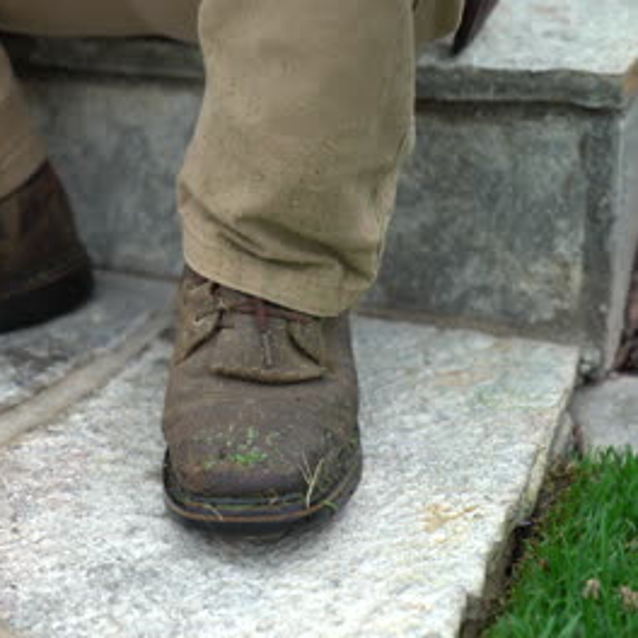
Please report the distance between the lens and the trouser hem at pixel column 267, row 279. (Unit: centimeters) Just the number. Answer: 126.4
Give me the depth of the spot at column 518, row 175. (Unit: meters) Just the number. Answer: 1.424
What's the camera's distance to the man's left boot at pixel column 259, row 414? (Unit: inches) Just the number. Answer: 48.3
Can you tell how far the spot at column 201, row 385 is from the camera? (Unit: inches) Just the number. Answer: 49.6
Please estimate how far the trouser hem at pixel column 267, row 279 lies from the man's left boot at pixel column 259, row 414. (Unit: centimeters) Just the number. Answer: 9.2
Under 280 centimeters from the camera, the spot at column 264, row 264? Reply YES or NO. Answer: YES
